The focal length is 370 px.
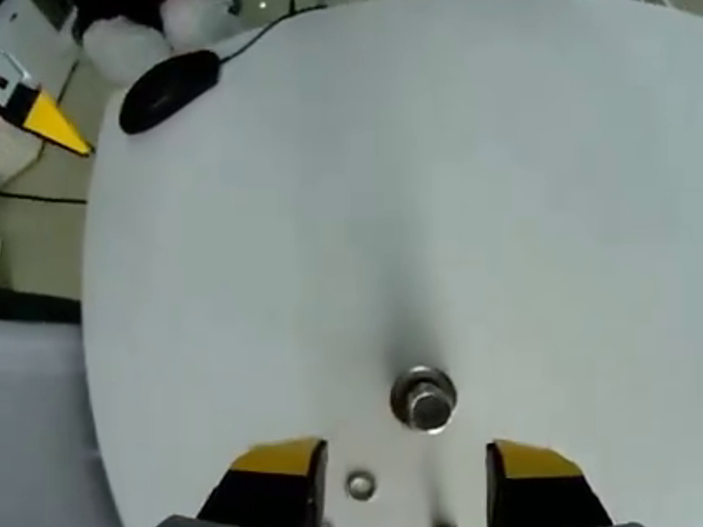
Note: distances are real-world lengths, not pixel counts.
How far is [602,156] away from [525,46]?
0.416ft

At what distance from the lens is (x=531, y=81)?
10.07 inches

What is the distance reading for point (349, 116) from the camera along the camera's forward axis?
267mm

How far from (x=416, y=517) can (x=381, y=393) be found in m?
0.084

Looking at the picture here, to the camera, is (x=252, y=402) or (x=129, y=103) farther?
(x=129, y=103)

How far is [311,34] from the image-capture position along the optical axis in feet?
0.991

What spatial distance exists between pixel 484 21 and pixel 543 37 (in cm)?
5.9

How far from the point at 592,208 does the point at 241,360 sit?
0.263 m

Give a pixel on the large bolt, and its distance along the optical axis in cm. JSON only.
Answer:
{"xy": [424, 398], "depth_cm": 14.3}

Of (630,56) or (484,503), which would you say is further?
(630,56)

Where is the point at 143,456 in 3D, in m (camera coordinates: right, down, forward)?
(-0.163, 0.142, 0.223)

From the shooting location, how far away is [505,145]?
0.795ft

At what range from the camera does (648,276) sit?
0.657ft

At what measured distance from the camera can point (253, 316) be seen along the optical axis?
0.236 m

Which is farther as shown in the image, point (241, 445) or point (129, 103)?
point (129, 103)

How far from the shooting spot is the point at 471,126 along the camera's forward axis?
9.85 inches

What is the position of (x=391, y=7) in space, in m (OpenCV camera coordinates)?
(0.032, -0.252, 0.299)

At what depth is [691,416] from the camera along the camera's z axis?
166mm
